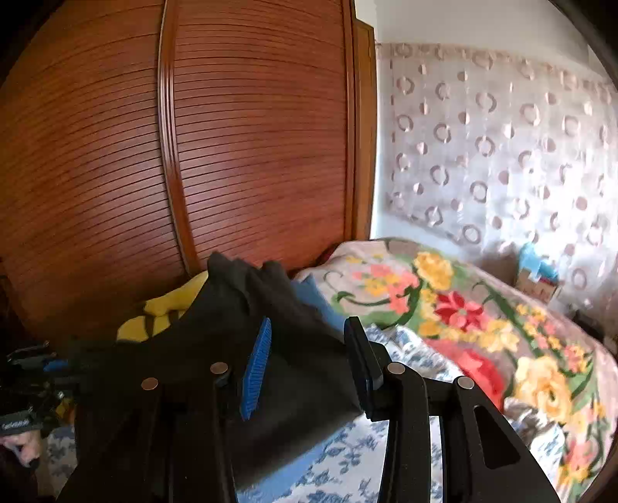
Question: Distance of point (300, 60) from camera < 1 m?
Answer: Yes.

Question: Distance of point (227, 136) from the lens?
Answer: The image puts point (227, 136) at a depth of 0.608 m.

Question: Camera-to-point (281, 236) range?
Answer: In camera coordinates, point (281, 236) has a depth of 0.890 m.

